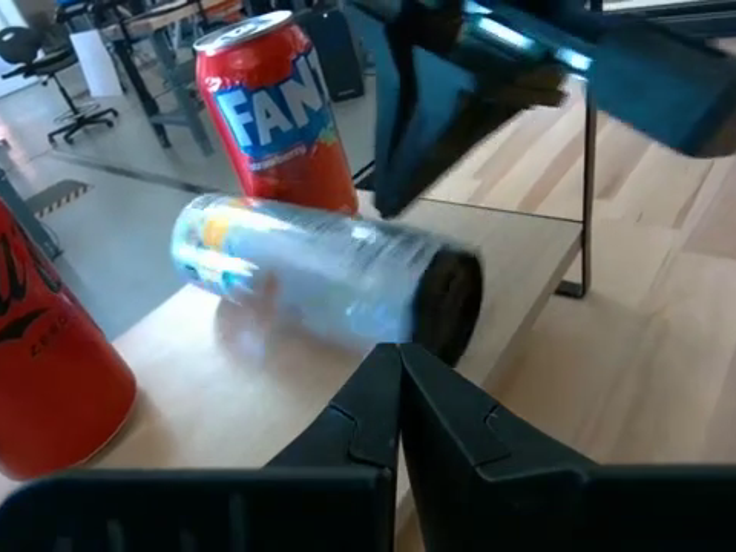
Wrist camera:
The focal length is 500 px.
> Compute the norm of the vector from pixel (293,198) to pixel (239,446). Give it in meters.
About 0.138 meters
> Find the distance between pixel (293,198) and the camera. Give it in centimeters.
About 27.8 centimeters
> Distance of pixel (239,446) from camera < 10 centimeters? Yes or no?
No
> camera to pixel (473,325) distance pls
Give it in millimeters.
About 212 millimeters
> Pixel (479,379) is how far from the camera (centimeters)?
About 20.1 centimeters
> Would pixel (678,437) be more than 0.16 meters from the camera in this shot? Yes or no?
Yes
